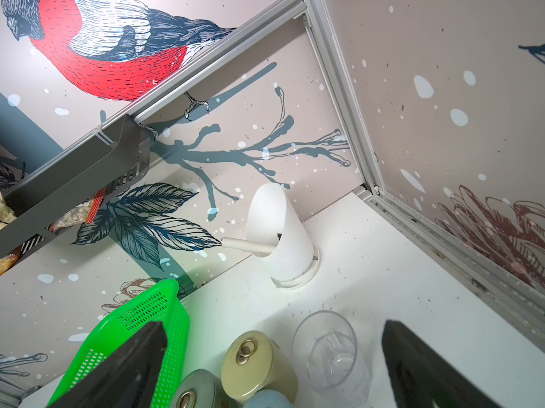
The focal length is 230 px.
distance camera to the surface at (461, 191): 358 mm
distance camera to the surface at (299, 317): 420 mm
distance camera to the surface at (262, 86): 524 mm
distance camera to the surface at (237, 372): 299 mm
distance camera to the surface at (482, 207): 335 mm
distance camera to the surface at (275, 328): 428 mm
